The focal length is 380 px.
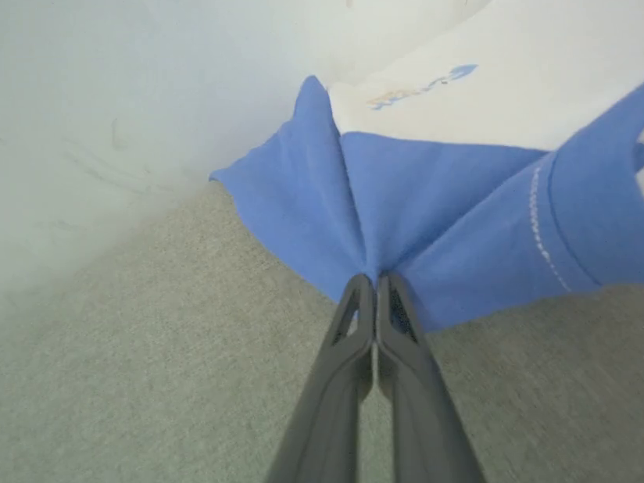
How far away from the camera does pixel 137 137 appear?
1.209 ft

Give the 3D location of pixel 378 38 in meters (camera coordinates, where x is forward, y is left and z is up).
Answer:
(0.357, -0.053, 0.194)

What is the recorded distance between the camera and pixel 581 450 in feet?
0.33

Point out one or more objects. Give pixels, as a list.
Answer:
- garment (517, 191)

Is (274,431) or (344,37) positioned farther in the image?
(344,37)

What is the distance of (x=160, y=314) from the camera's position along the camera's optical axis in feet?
0.69

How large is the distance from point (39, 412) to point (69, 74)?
0.24 meters

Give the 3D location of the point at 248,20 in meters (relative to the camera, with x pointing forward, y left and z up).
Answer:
(0.318, 0.059, 0.179)

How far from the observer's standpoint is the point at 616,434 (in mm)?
97

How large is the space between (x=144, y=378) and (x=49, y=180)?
0.886 ft

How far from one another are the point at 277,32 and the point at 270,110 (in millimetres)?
75

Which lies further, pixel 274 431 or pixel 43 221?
pixel 43 221

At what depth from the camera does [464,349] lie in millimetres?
129

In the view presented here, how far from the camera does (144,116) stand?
0.35 metres

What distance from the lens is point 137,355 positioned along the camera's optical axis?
0.20 m

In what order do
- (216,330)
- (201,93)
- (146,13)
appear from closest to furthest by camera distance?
1. (216,330)
2. (146,13)
3. (201,93)

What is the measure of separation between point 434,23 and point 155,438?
15.51 inches

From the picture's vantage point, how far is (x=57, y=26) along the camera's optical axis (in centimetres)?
28.7
